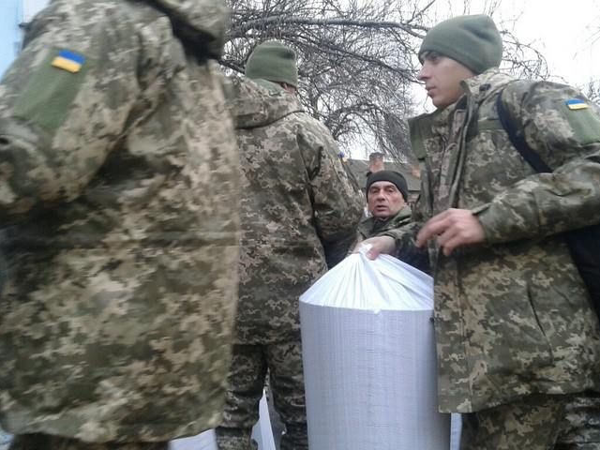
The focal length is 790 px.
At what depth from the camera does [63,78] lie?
1.50 m

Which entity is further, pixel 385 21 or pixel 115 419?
pixel 385 21

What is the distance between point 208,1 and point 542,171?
1.14 m

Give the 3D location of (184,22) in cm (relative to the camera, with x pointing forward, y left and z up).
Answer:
(176, 26, 45)

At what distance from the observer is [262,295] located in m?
3.41

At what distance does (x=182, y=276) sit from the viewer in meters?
1.68

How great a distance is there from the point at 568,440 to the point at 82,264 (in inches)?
69.8

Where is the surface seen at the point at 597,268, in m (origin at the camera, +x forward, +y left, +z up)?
(2.25, -0.86, -0.13)

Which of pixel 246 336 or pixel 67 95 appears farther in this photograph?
pixel 246 336

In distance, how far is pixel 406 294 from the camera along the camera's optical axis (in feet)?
8.63

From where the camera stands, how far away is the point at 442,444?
2.57 metres

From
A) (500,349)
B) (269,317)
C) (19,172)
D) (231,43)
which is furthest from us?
(231,43)

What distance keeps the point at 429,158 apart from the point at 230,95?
896 mm

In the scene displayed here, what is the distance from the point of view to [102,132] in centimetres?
153

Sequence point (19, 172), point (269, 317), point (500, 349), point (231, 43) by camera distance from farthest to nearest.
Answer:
point (231, 43) → point (269, 317) → point (500, 349) → point (19, 172)

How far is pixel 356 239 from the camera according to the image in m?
3.94

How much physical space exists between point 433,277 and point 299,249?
1.04 metres

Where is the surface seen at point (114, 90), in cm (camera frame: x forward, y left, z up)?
(155, 36, 26)

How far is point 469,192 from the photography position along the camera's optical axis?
2.46m

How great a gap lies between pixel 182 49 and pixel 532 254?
1.22m

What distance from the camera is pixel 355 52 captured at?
324 inches

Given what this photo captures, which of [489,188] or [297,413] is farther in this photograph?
[297,413]

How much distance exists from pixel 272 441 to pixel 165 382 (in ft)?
7.47
